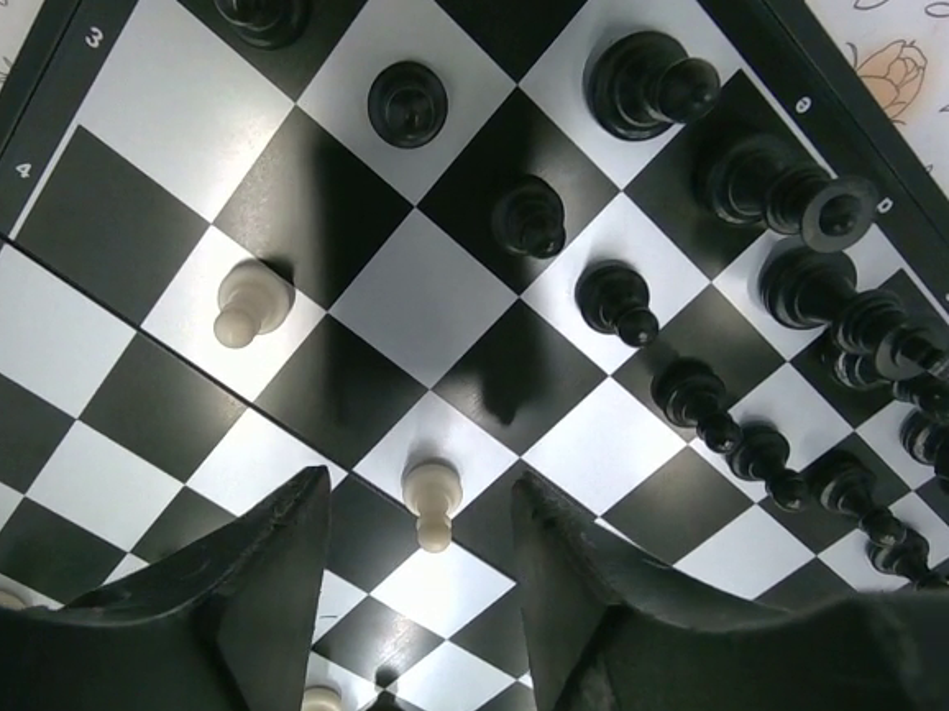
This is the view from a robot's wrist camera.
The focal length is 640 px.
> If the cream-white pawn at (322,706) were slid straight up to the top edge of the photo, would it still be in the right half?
no
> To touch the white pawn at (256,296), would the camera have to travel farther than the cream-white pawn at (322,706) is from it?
no
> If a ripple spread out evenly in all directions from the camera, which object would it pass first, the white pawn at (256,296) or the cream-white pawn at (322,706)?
the white pawn
